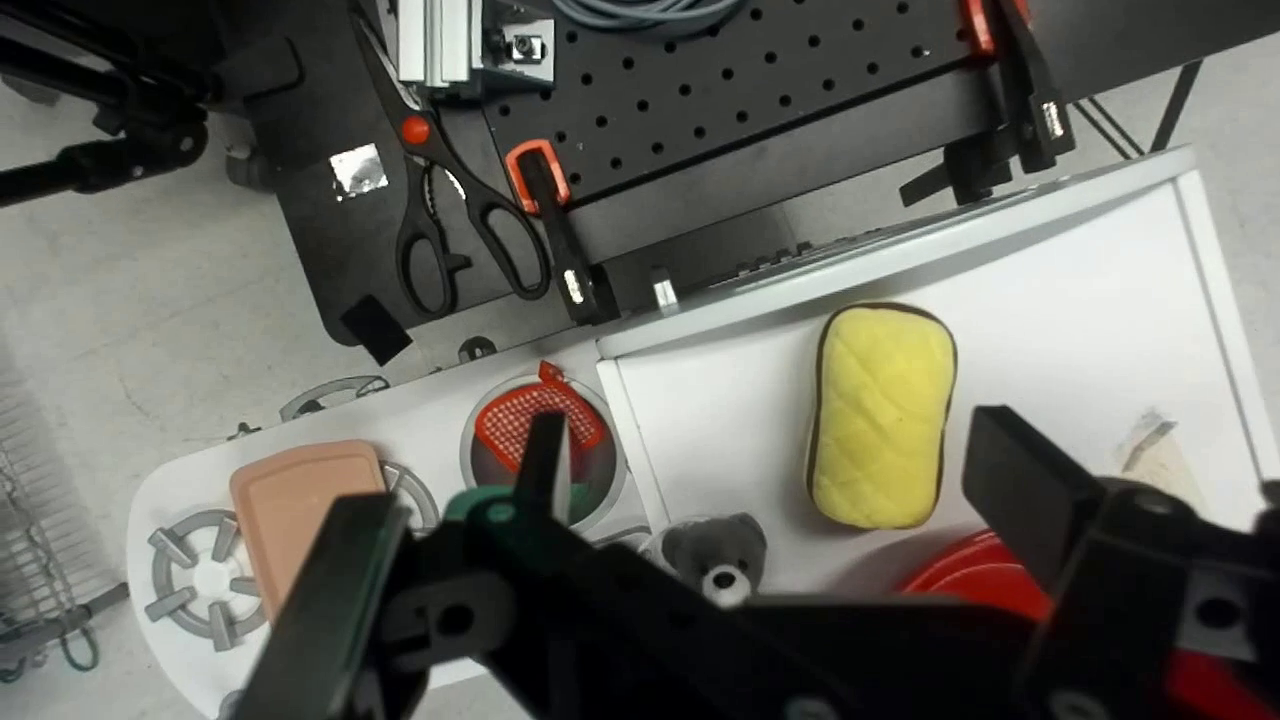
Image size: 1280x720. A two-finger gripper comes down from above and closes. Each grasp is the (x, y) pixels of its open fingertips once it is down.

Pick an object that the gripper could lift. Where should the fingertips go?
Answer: [[783, 402], [960, 414]]

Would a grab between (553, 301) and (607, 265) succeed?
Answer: Yes

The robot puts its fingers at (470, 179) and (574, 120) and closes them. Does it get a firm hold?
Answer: No

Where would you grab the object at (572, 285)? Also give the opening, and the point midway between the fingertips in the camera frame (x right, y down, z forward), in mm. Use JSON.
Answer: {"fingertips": [[535, 244], [587, 218]], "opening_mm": 34, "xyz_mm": [-44, -74, 422]}

